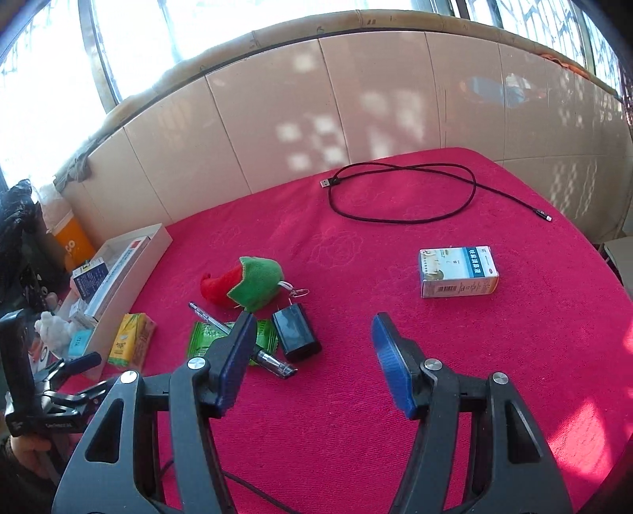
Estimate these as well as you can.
Pixel <229, 301> — depth? (in cm) A rough figure will do. Use a full sentence.
Answer: The z-distance from the camera to pixel <229, 301> is 22 cm.
Determine whether the glossy black charger at <296, 330> is positioned at a distance of less than 23 cm from the camera.
Answer: yes
Report the depth value at pixel <214, 411>. (in cm) A rough figure will do. Use a full sentence.
Answer: From the lens, pixel <214, 411> is about 6 cm away.
